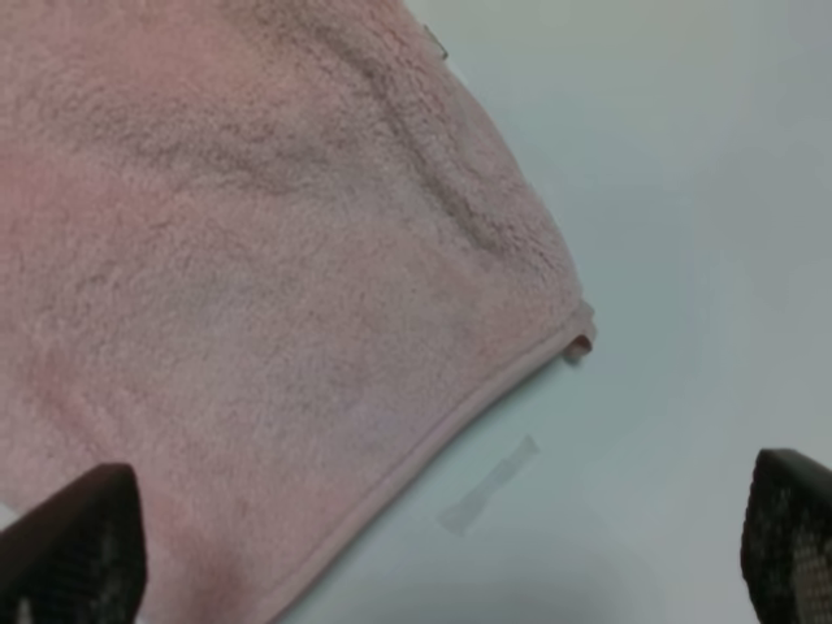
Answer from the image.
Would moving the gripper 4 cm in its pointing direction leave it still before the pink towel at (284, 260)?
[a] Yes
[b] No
a
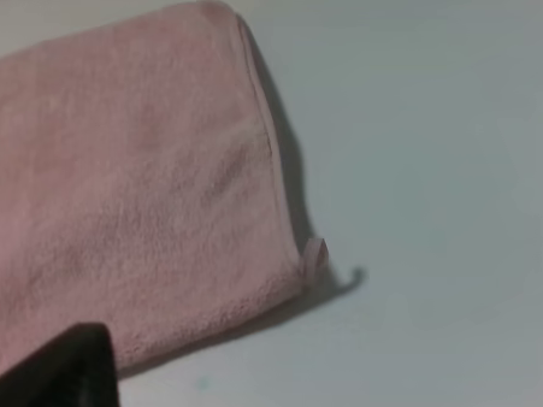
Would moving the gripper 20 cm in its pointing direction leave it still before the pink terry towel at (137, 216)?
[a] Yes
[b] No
a
